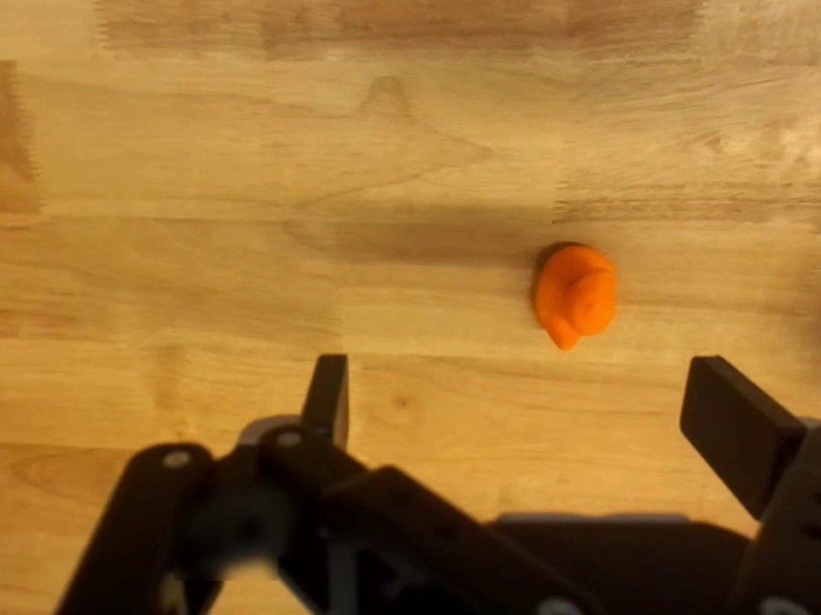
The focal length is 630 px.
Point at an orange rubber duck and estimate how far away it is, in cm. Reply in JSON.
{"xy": [576, 278], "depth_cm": 29.1}
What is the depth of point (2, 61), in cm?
30.6
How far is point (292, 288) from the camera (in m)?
0.340
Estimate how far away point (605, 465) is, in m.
0.370
